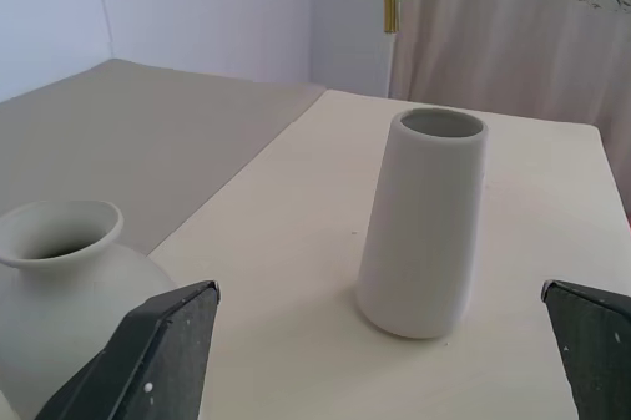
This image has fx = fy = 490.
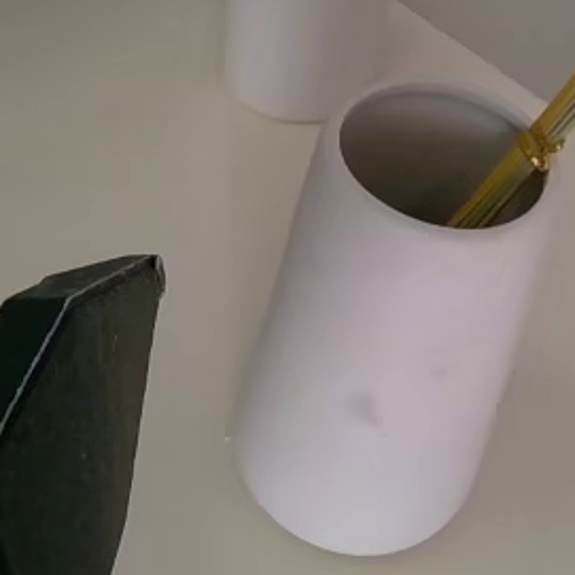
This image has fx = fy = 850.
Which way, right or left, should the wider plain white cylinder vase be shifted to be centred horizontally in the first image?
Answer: left
